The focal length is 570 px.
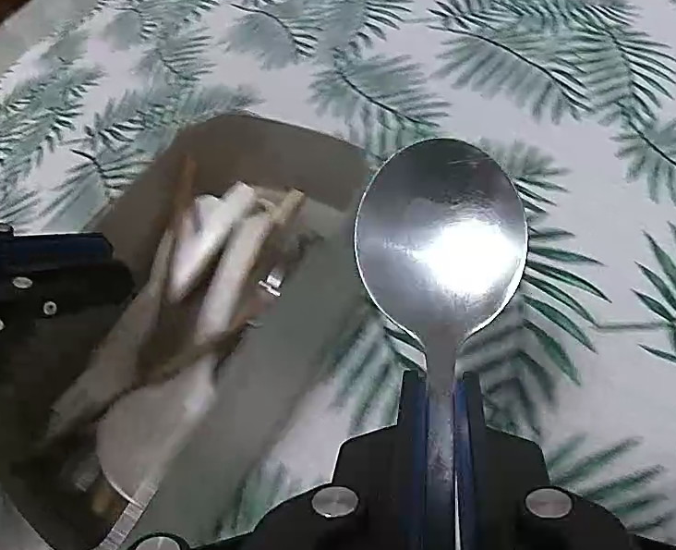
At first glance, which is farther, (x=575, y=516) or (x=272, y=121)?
(x=272, y=121)

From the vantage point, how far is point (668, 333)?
0.213 metres

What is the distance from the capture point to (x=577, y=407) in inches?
8.17

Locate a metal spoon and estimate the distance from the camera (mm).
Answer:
(440,232), 143 mm

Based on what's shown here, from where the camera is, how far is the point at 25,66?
577 mm

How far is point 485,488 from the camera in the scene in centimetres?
8.5

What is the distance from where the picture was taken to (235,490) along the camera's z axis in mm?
220

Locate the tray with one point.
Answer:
(278, 358)

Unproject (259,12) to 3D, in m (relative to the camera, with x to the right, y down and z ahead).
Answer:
(-0.078, -0.235, 0.477)

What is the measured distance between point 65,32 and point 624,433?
2.311 ft

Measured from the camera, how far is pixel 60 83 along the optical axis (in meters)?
0.507

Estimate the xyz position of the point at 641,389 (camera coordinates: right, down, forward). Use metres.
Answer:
(0.120, 0.048, 0.203)

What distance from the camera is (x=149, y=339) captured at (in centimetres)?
27.6

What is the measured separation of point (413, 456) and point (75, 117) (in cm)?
46.2

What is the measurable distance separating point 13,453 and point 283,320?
159 millimetres

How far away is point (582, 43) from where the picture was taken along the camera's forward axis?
34.4cm

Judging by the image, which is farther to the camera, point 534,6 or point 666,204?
point 534,6

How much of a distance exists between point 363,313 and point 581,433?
0.110 metres

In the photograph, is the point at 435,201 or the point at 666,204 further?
the point at 666,204
